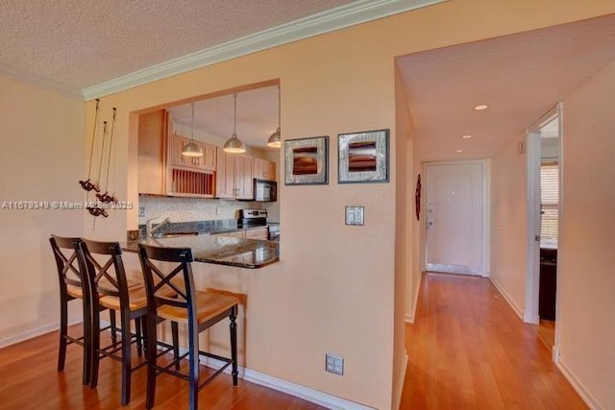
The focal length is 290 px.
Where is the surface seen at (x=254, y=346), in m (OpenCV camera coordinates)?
(-0.38, 1.00, 2.05)

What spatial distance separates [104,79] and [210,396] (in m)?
2.84

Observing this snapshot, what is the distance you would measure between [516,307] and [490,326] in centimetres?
69

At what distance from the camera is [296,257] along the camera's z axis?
189 centimetres

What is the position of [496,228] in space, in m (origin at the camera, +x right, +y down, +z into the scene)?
(2.97, 0.36, 4.56)

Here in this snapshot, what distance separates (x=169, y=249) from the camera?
1.54 m

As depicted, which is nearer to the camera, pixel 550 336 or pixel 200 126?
pixel 550 336

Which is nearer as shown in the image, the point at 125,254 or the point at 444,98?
the point at 444,98

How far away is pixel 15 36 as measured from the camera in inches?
78.9

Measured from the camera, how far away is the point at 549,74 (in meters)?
1.81

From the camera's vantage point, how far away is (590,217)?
191 centimetres

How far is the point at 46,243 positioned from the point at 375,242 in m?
3.16

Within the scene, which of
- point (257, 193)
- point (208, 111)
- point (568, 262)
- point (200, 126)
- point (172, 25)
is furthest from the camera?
point (257, 193)

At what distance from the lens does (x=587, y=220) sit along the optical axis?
1.94 meters

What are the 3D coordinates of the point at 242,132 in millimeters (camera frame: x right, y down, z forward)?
(-1005, -1116, 4484)

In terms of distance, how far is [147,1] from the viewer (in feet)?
5.34

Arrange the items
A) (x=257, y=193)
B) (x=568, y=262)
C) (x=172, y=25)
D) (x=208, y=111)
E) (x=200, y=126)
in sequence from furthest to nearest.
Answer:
1. (x=257, y=193)
2. (x=200, y=126)
3. (x=208, y=111)
4. (x=568, y=262)
5. (x=172, y=25)

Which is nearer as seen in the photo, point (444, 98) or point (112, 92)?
point (444, 98)

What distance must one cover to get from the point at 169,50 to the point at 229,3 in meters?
0.78

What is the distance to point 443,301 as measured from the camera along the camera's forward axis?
3.86 meters

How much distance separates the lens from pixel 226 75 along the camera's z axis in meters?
2.15

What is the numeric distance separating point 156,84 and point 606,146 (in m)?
3.29

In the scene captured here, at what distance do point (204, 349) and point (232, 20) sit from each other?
7.75ft
